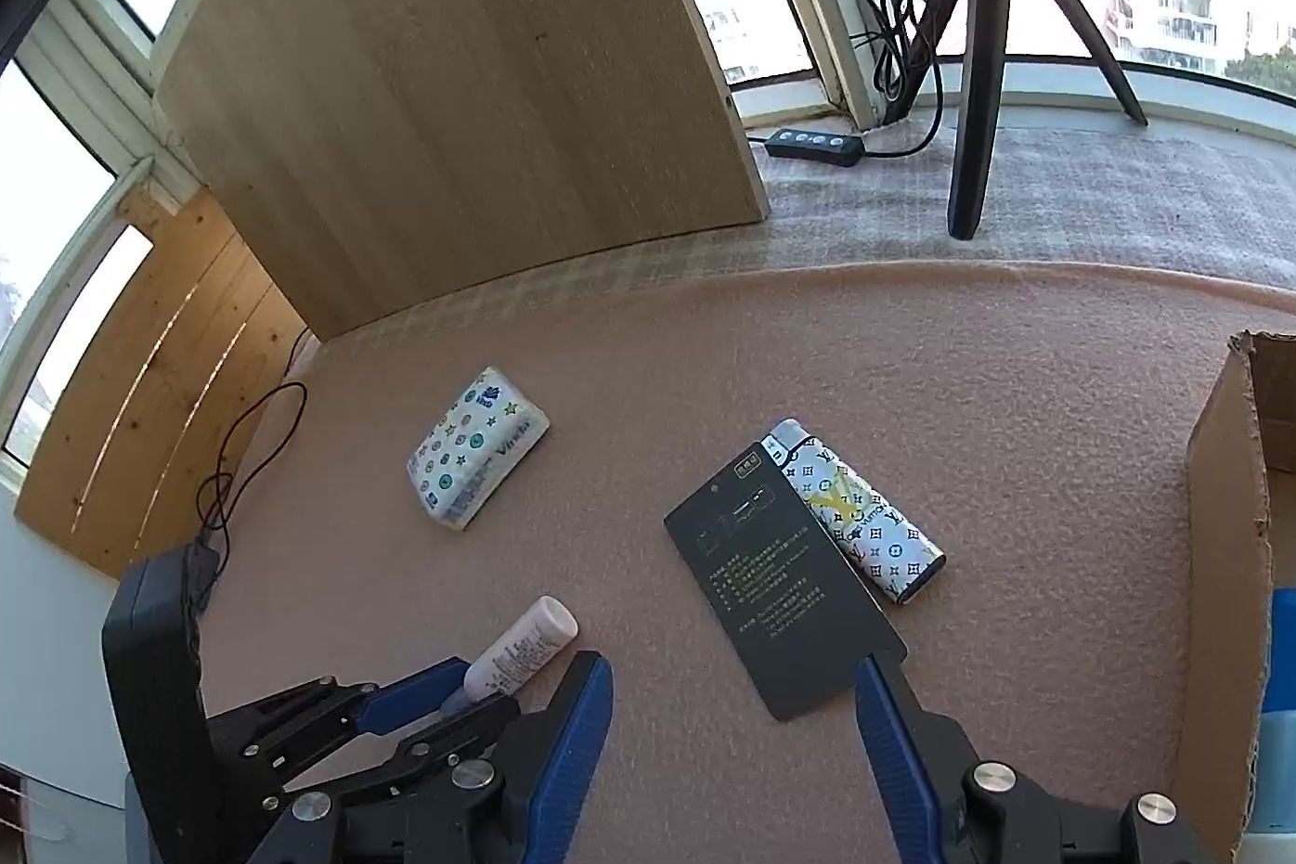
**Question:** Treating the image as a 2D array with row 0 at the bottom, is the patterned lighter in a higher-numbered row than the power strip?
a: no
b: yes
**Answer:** a: no

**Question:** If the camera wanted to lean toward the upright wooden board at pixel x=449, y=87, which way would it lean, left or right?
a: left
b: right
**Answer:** a: left

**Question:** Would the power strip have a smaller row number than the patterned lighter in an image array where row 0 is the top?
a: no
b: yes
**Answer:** b: yes

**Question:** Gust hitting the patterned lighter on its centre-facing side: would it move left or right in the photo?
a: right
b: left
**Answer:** a: right

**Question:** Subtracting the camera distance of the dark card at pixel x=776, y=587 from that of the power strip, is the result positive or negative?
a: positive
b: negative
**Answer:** a: positive

